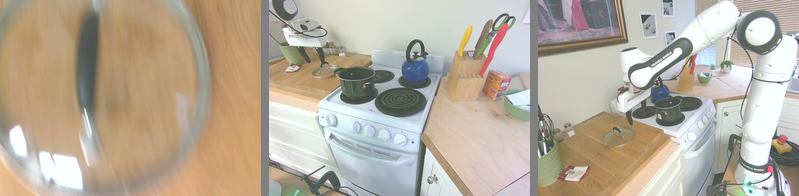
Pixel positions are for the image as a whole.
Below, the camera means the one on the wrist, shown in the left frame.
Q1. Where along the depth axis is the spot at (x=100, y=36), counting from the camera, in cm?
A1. Roughly 27.5 centimeters.

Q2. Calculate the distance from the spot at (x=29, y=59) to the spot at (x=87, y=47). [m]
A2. Roughly 0.047 meters.

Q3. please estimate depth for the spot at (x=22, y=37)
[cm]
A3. Roughly 27.4 centimeters.

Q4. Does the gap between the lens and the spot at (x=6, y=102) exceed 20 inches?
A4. No.

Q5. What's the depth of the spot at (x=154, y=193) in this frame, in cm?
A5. Roughly 26.4 centimeters.

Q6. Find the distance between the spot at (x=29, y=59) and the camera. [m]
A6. Roughly 0.272 meters.

